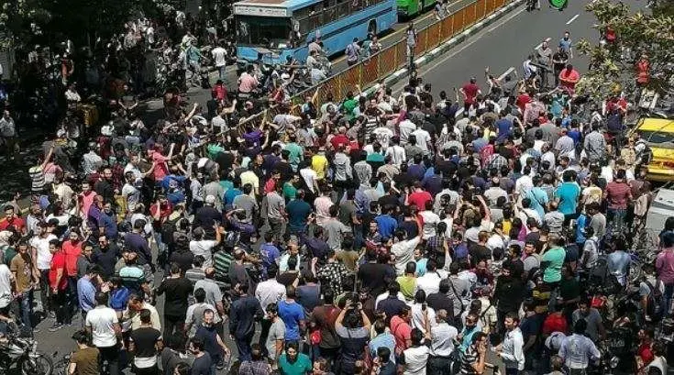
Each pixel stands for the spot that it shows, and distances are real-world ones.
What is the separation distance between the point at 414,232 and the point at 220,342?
392 centimetres

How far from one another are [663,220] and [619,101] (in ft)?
17.7

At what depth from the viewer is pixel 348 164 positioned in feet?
56.4

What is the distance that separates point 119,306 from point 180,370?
2.62 meters

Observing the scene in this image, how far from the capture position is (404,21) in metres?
39.7

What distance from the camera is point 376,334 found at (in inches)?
445

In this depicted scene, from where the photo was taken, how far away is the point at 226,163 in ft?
55.9

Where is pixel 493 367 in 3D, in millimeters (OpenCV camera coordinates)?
(2207, 2530, 12977)

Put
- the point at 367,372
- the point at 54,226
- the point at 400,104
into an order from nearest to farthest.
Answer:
the point at 367,372, the point at 54,226, the point at 400,104

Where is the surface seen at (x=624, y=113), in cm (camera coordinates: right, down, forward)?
(664, -172, 2131)

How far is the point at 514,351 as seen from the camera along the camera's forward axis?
1141cm

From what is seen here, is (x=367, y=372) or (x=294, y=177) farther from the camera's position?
(x=294, y=177)

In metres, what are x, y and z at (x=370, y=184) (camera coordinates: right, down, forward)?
(0.58, -0.05, 15.84)

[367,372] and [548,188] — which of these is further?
[548,188]

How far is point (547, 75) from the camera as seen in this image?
27.2 meters

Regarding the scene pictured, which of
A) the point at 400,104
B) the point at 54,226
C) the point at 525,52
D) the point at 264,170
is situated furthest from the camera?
the point at 525,52

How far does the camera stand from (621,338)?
41.0 ft

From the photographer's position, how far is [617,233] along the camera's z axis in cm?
1616

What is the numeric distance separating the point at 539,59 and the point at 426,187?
11861 millimetres

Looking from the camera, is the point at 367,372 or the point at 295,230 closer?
the point at 367,372

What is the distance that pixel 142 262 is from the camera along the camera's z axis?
13547 mm

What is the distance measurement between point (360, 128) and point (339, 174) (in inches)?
92.3

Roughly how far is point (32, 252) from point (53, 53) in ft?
43.8
